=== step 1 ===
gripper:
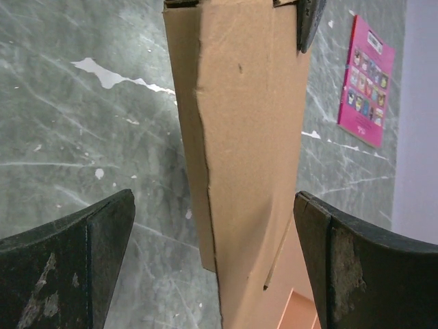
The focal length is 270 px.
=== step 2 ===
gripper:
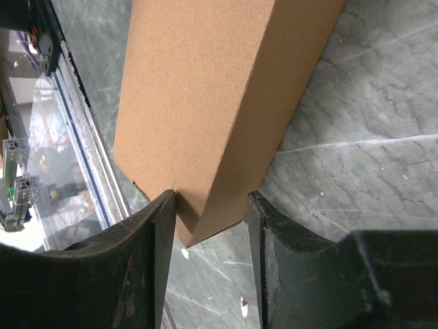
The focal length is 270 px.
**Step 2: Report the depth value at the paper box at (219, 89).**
about 11.0 cm

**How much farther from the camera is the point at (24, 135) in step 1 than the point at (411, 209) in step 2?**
7.6 cm

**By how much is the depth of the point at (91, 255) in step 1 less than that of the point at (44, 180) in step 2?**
48.4 cm

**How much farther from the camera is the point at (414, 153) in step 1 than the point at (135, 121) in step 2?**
38.9 cm

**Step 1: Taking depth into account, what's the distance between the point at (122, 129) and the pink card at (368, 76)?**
about 43.5 cm

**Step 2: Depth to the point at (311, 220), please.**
about 15.0 cm

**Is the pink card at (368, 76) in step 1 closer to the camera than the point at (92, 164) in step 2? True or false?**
false

